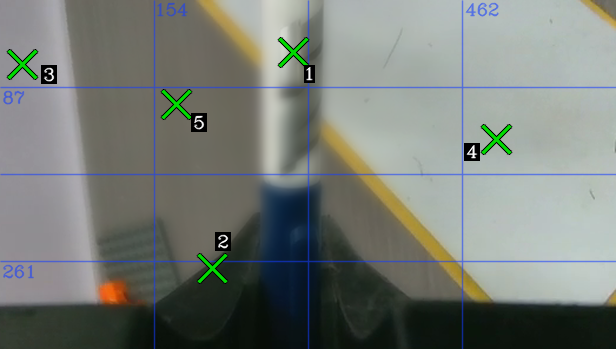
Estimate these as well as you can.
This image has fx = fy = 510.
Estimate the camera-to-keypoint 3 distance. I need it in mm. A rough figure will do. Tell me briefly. It's 640 millimeters away.
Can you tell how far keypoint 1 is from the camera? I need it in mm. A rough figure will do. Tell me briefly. I'd say 80 millimeters.
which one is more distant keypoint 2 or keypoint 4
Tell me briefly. Keypoint 4, it's more distant.
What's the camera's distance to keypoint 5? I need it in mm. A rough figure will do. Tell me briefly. That's 581 millimeters.
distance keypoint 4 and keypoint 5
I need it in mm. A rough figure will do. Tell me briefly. My estimate is 397 millimeters.
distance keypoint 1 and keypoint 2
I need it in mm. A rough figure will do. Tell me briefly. About 45 millimeters.
